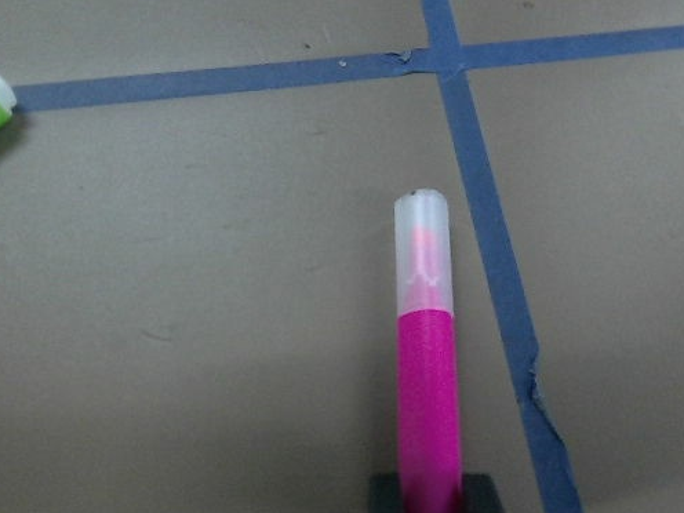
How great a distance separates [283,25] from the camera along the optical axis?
22.1cm

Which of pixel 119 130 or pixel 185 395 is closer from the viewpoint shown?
pixel 185 395

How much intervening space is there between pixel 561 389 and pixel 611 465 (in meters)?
0.02

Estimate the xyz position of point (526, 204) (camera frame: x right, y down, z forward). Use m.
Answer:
(0.056, -0.016, 0.193)

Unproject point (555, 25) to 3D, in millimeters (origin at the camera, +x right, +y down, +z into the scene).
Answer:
(74, -80, 222)

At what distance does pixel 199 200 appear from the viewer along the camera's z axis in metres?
0.19

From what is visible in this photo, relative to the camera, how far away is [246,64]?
0.703 ft

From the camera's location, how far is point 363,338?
0.18 metres

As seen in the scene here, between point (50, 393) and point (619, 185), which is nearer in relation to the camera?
point (50, 393)

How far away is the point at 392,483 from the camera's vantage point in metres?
0.14

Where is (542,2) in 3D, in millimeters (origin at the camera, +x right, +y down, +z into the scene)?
(71, -90, 226)

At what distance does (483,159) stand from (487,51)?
0.04m

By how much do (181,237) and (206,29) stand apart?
76mm

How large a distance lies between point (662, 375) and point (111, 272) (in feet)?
0.52

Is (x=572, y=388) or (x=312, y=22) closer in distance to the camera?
(x=572, y=388)

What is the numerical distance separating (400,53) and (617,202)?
0.281ft

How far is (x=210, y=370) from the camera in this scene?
17.4 cm

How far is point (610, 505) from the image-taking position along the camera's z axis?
0.520 ft

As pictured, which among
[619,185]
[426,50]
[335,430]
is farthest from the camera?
[426,50]

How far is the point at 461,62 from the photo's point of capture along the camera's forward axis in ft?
0.70

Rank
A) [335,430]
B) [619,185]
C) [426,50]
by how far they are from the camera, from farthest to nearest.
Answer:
[426,50]
[619,185]
[335,430]

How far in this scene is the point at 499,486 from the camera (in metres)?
0.16

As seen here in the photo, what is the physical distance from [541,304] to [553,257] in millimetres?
16
